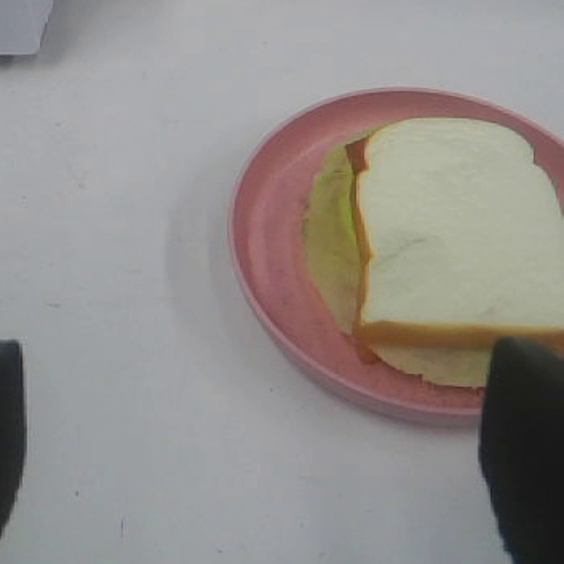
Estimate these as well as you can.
<question>If I wanted my jaws lined up with the sandwich at (465, 229), how far would I slide sideways? Roughly is fine.</question>
<answer>11 cm right</answer>
<question>Which way to the pink round plate at (272, 238) from the tool tip, left or right?</question>
<answer>right</answer>
